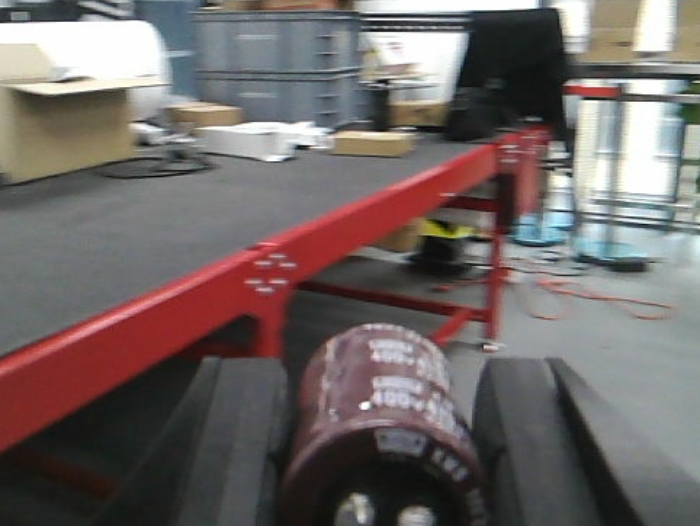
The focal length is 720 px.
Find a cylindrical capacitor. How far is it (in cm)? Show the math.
Location: (382, 419)
Opposite edges: (289, 454), (477, 454)
Size in pixels = 477 - 289 = 188 px
Actual size ≈ 2.6 cm
Depth = focal length × actual size / size in pixels = 720 × 2.6 / 188 = 10.0 cm
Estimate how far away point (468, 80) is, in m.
2.690
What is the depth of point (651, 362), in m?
2.330
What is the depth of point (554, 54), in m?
2.494
